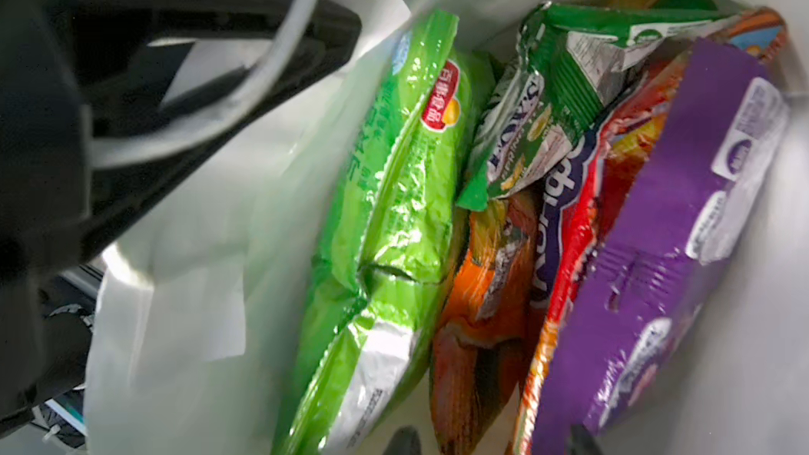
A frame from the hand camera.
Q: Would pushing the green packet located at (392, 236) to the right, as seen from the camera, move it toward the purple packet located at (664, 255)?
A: yes
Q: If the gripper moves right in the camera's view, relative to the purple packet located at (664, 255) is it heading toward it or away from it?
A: toward it
